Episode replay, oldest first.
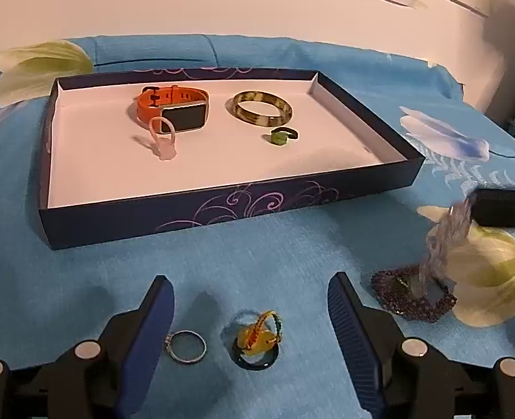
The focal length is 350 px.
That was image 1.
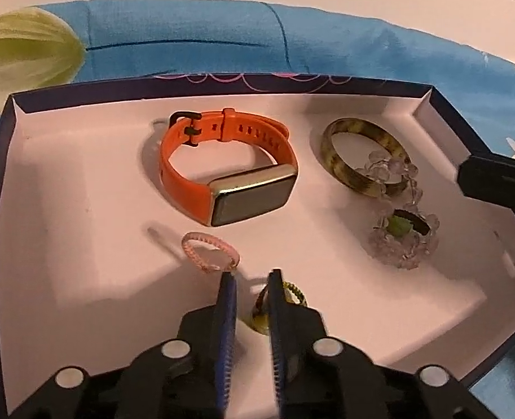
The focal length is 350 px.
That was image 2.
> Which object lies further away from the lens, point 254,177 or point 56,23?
Point 56,23 lies farther out.
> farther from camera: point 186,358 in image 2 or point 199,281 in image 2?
The farther one is point 199,281 in image 2.
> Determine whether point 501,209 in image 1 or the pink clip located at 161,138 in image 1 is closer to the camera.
Going with point 501,209 in image 1.
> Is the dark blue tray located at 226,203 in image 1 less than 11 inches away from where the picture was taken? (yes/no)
yes
